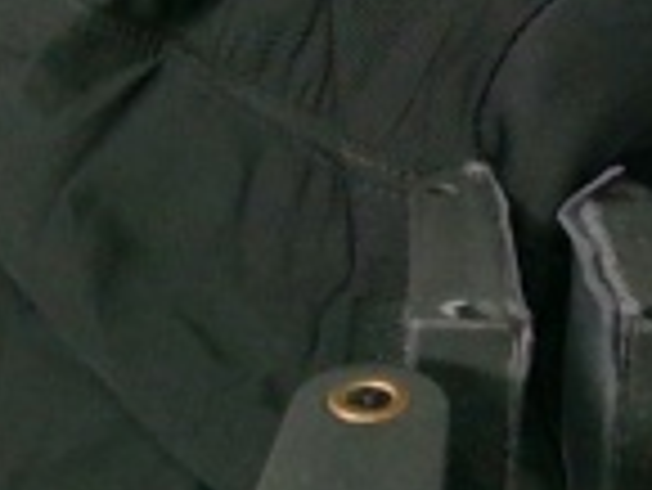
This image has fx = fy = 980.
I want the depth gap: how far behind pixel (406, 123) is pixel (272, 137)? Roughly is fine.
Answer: 2 cm.
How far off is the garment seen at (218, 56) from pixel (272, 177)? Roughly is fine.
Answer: 3 cm.
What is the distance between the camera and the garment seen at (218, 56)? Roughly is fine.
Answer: 17 cm.
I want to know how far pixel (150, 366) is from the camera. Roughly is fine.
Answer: 17 cm.
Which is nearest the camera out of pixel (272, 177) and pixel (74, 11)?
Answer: Pixel (272, 177).
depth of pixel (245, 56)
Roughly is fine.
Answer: 16 cm.
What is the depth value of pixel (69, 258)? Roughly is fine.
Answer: 18 cm.
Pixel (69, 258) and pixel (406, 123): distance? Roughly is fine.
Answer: 7 cm.
